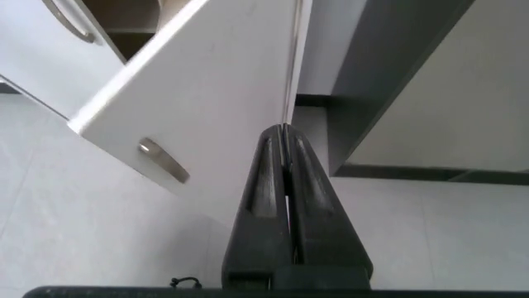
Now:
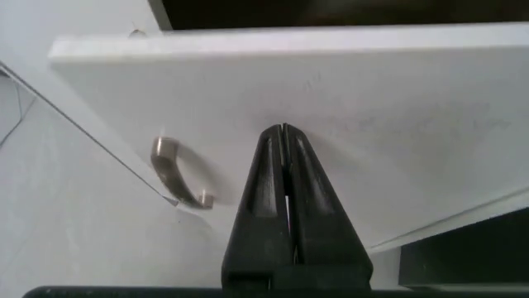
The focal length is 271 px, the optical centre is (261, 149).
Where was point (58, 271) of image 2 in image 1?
[40, 241]
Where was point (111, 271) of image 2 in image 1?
[89, 227]
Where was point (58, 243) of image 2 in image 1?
[33, 218]
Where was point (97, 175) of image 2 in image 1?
[54, 154]
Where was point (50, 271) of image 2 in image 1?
[33, 242]
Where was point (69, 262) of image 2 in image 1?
[49, 231]
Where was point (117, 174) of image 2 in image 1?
[73, 149]
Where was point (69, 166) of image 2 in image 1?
[24, 153]
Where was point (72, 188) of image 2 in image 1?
[32, 170]
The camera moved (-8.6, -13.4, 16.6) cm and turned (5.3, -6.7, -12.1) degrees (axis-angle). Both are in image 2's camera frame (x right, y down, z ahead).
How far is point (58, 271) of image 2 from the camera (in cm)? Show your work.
Match in image 1: (40, 241)
Lens distortion: small
Without the rotation = (40, 241) rotated by (-5.3, 6.7, 12.1) degrees = (68, 217)
Disparity in y = 217 - 271 = -54 px
Pixels from centre = 217 - 149 = 68 px
Depth = (focal length * move down - pixels from centre * move ahead) / disparity = (271 * (-13.4) - 68 * 16.6) / (-54) = (-3631.4 - 1128.8) / (-54) = -4760.2 / (-54) = 88.2 cm
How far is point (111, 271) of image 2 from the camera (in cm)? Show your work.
Match in image 1: (89, 227)
Lens distortion: small
Without the rotation = (89, 227) rotated by (-5.3, 6.7, 12.1) degrees = (113, 215)
Disparity in y = 215 - 271 = -56 px
Pixels from centre = 215 - 149 = 66 px
Depth = (focal length * move down - pixels from centre * move ahead) / disparity = (271 * (-13.4) - 66 * 16.6) / (-56) = (-3631.4 - 1095.6) / (-56) = -4727 / (-56) = 84.4 cm
